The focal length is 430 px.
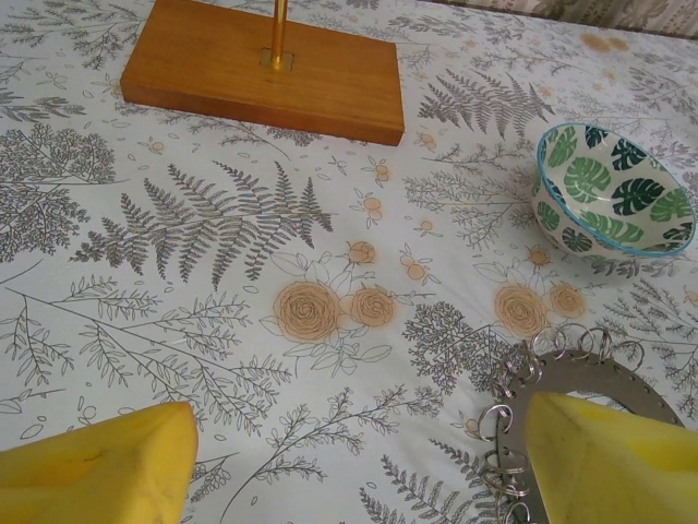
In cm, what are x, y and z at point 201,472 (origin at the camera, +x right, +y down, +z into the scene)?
(-7.3, 10.0, 20.2)

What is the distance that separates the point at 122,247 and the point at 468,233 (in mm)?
235

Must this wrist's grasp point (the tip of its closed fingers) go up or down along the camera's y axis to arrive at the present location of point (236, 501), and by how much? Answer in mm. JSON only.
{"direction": "down", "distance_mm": 78}

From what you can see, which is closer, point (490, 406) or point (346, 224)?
point (490, 406)

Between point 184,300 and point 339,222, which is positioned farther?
point 339,222

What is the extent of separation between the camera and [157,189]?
27.9cm

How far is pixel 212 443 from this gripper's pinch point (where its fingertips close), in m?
0.147

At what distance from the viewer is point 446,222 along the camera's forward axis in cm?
32.0

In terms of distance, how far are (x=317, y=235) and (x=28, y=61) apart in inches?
10.03

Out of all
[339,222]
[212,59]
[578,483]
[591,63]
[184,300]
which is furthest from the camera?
[591,63]

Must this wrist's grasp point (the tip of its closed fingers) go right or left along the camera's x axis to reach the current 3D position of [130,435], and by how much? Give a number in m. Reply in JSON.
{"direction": "left", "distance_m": 0.042}

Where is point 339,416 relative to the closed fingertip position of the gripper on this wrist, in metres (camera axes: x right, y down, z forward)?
(-0.009, 0.049, 0.136)

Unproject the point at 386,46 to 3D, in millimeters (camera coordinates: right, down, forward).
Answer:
(31, -201, 392)

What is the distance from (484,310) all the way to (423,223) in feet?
0.252

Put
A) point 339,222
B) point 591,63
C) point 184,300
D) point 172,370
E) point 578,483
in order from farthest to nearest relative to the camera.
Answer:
point 591,63, point 339,222, point 184,300, point 172,370, point 578,483

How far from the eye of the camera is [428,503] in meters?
0.217

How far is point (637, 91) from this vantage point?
494 millimetres

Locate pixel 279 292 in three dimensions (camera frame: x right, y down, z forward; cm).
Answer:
(-4.5, 1.8, 26.0)

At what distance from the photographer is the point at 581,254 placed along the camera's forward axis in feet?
0.980

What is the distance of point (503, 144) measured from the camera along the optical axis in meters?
0.384

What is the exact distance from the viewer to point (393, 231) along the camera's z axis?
0.997 ft

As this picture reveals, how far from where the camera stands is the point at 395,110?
34.7cm

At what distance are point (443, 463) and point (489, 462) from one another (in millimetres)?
27

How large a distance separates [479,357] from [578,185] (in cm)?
18.7

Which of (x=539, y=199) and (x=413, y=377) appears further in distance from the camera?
(x=539, y=199)

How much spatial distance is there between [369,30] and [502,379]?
1.194ft

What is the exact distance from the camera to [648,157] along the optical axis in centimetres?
32.9
